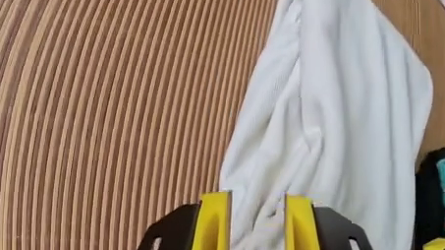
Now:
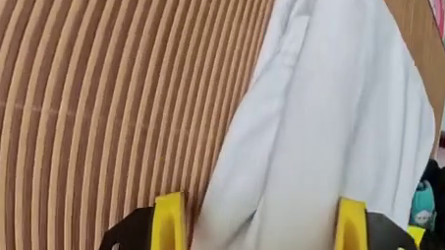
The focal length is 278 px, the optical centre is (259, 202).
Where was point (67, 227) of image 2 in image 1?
[136, 70]
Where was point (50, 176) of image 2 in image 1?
[133, 43]
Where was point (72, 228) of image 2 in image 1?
[139, 72]
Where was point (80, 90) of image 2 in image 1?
[153, 11]
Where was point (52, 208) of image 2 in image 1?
[131, 58]
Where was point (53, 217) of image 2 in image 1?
[130, 63]
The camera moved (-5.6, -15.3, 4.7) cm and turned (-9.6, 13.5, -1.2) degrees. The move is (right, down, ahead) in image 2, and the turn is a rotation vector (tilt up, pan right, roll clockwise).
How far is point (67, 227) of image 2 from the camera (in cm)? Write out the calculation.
Match in image 1: (136, 70)
Lens distortion: too large to triangulate
Depth by eye ≈ 10.7 cm
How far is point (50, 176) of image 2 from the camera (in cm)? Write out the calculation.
Match in image 1: (133, 43)
Lens distortion: too large to triangulate
Depth by eye ≈ 9.6 cm
